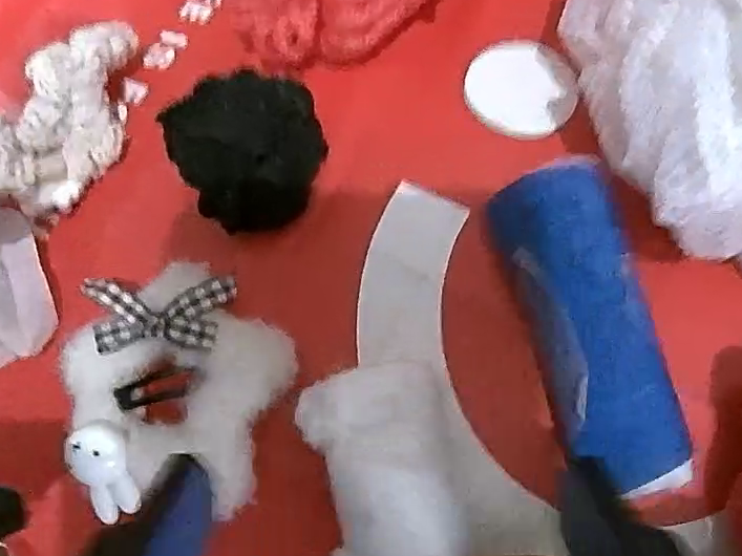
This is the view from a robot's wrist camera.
To fix the centring error on the black scrunchie, should the camera be rotated right or left?
=> Left
Reading the image from left to right, which do you come to first, the black scrunchie or the blue roll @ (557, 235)?
=> The black scrunchie
With sorted(objs, key=lambda o: o.x), would the blue roll appear after or before a detection at the image's centre column?
=> After
